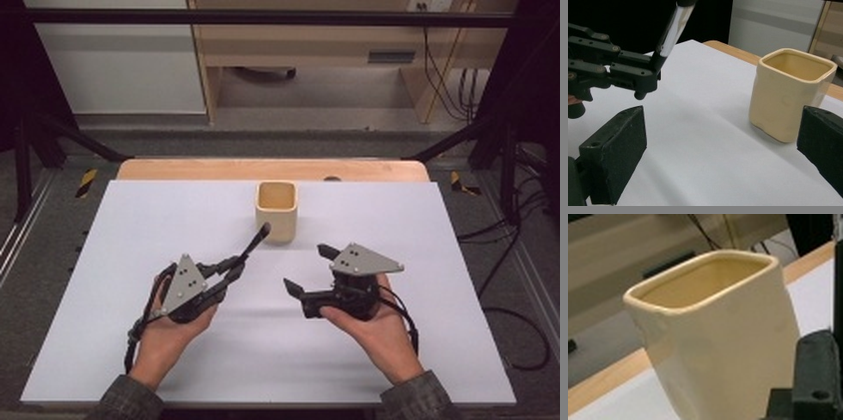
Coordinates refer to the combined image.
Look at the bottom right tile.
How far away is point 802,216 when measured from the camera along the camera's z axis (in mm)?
1457

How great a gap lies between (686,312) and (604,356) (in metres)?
1.874

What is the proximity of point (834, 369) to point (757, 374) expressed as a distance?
18.1 centimetres

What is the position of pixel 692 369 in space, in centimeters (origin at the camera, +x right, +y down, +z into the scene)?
(-0.6, 3.0, 24.7)

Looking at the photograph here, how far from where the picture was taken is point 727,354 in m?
0.243

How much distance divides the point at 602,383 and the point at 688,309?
27.6cm

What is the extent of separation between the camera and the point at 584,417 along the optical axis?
39.3cm

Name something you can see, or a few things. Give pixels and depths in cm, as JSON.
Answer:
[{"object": "cup", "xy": [716, 342], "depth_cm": 23.8}]

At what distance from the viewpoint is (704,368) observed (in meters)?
0.244

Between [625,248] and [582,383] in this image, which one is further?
[625,248]

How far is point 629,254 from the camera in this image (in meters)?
1.515

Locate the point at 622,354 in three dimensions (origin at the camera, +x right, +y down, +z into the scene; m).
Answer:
(-0.346, 0.165, 1.995)

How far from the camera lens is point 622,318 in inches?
93.72

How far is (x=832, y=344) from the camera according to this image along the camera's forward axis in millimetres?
85

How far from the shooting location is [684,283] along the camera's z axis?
0.308 metres

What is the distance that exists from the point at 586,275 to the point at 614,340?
741mm

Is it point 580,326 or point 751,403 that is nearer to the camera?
point 751,403

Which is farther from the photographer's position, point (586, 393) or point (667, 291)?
point (586, 393)
